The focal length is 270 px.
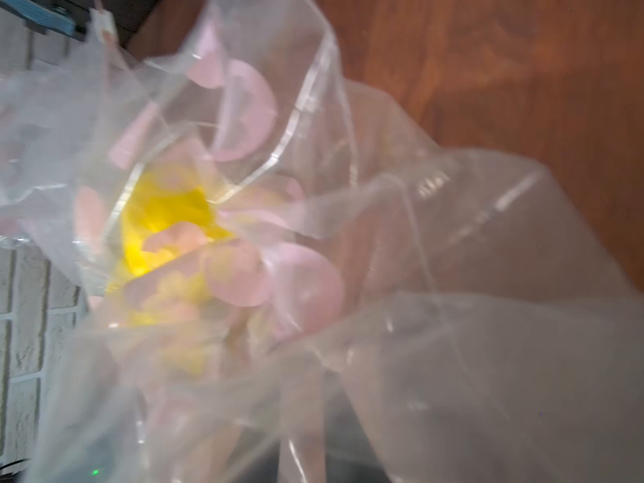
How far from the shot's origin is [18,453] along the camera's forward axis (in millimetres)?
479

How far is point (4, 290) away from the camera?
440 mm

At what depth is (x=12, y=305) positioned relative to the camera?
1.472ft

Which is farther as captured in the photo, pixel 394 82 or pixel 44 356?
pixel 44 356

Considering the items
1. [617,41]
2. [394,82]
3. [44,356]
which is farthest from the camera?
[44,356]

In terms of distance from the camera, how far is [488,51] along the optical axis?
0.085 metres

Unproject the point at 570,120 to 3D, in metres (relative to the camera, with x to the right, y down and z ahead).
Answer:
(0.063, -0.029, 0.073)

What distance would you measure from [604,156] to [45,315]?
2.445 feet

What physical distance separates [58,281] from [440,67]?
0.699 m

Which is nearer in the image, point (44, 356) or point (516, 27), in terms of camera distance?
point (516, 27)

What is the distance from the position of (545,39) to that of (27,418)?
0.823 m

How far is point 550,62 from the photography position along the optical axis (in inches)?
3.00

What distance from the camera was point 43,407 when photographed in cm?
49.4

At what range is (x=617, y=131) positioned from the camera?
6.8 cm

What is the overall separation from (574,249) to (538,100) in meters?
0.038

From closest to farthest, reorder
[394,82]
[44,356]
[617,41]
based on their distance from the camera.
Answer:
[617,41] → [394,82] → [44,356]

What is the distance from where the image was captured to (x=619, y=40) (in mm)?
68

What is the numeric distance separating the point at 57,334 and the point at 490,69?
0.741m

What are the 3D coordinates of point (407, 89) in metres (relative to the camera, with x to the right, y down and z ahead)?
(0.030, -0.051, 0.100)

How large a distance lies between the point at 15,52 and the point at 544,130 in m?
0.695

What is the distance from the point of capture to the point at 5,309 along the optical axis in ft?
1.450

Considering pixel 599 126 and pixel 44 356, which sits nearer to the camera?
pixel 599 126

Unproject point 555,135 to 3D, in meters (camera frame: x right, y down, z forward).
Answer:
(0.061, -0.026, 0.075)
